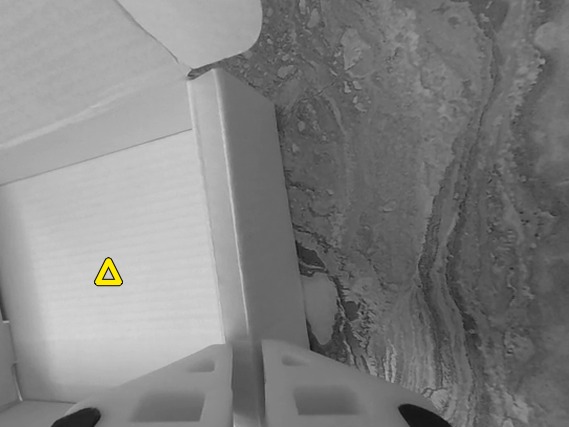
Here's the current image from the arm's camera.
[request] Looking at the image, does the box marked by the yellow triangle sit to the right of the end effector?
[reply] no
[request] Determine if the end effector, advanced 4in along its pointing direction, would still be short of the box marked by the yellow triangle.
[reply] no
